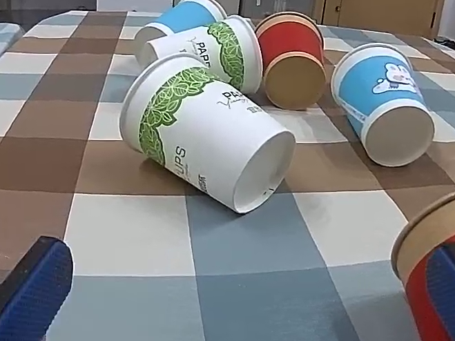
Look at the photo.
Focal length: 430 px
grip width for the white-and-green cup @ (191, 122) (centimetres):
6.4
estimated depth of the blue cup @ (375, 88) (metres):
0.325
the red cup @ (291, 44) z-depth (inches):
16.1
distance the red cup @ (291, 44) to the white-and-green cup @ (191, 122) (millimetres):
199
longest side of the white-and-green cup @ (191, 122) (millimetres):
111
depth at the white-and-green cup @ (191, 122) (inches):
9.5
